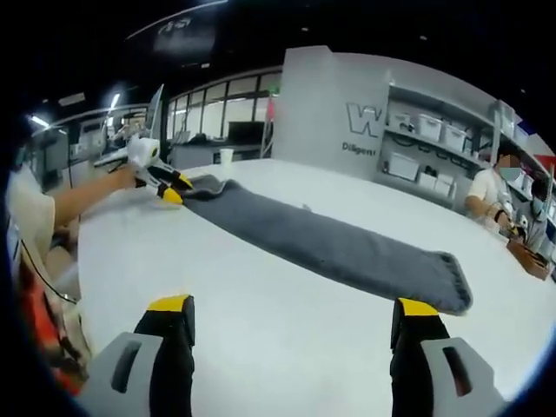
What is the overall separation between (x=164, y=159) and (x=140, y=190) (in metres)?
0.323

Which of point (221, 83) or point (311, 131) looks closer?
point (311, 131)

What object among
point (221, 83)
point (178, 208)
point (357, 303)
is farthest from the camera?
point (221, 83)

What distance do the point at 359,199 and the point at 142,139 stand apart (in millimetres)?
672

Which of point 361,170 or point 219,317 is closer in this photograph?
point 219,317

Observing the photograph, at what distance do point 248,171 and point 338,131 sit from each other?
2190 mm

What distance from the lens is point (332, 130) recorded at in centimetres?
249.7

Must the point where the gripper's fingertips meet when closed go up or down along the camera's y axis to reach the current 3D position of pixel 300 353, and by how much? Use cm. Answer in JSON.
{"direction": "down", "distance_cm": 7.0}

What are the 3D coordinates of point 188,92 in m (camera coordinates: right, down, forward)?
(-3.192, -4.035, 4.290)

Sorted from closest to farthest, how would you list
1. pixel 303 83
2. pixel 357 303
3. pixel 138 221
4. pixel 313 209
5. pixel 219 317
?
pixel 219 317 < pixel 357 303 < pixel 138 221 < pixel 313 209 < pixel 303 83

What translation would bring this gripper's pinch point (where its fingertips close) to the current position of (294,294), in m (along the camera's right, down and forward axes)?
(-0.004, 0.037, 0.080)

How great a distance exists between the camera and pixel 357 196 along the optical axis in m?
0.635

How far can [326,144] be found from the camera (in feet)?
8.582

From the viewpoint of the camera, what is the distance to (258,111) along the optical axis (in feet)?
11.646

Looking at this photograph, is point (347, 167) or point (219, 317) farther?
point (347, 167)

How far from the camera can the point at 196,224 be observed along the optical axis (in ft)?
1.066

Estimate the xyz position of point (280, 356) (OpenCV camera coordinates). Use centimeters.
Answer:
(-0.7, 12.6, 13.1)

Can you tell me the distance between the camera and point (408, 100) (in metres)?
1.677

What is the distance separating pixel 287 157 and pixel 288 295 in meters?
2.896

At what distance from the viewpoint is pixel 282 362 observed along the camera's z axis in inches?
4.93

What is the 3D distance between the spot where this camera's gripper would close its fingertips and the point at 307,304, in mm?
81

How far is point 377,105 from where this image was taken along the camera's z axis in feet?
6.738

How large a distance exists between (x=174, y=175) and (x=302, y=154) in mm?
2624

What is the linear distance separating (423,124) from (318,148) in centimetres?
163.4

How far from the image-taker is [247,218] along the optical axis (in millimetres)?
348

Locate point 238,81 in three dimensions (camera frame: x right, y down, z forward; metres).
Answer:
(-1.214, -3.357, 3.508)

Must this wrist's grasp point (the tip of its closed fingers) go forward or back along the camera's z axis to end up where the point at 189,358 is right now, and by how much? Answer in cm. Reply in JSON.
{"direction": "back", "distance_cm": 6.4}
